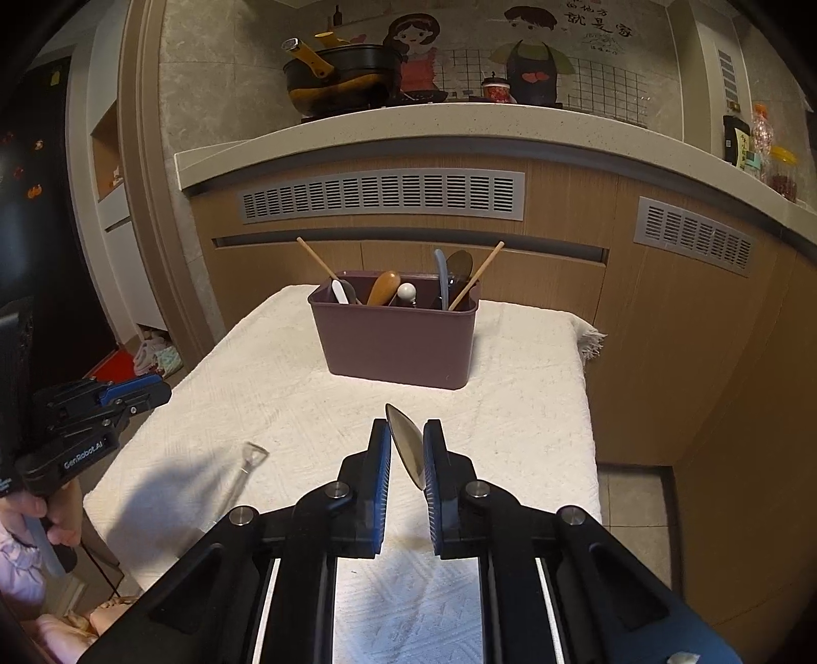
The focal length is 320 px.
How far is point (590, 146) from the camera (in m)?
0.320
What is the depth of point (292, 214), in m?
0.564
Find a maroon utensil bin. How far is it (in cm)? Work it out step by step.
Pixel: (392, 344)
Endpoints: (313, 316), (472, 336)
Size in the image = √((472 - 313)² + (336 - 316)²) = 160 px
Physical size ≈ 17.8 cm
Distance = focal length · physical size / size in the image = 320 · 17.8 / 160 = 35.6 cm
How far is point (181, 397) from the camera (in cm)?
36.4
